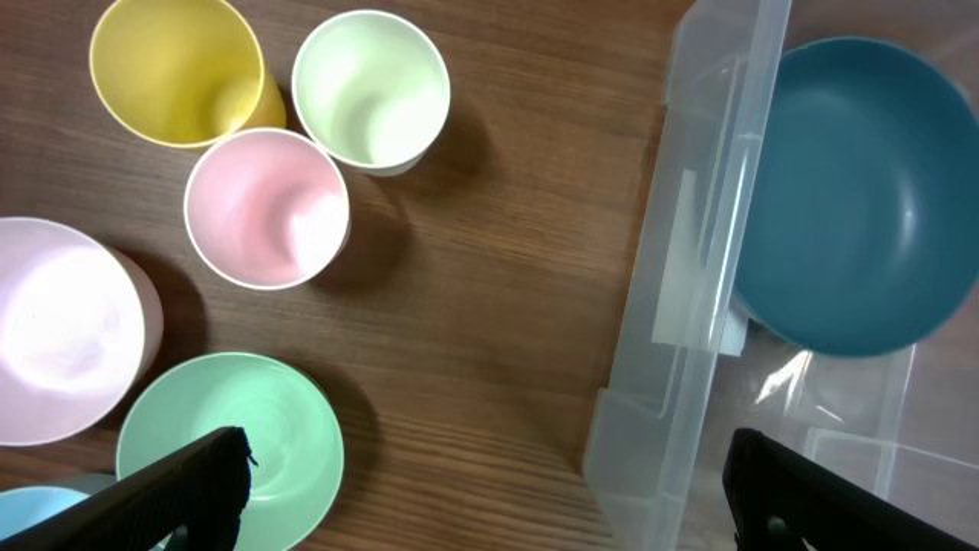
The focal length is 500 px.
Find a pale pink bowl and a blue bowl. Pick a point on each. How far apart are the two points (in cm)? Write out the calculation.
Pale pink bowl: at (266, 204), depth ≈ 30.8 cm
Blue bowl: at (858, 267), depth ≈ 36.0 cm
Difference across the image ≈ 41.1 cm
Depth difference = 36.0 − 30.8 = 5.2 cm
Distance = √(difference across the image² + depth difference²) = √(41.1² + 5.2²) = 41.4 cm
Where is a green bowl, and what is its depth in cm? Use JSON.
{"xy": [236, 389], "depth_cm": 31.3}
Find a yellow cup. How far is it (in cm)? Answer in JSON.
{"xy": [185, 83], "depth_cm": 28.4}
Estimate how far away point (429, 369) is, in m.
0.331
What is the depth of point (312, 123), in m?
0.255
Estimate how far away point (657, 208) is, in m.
0.333
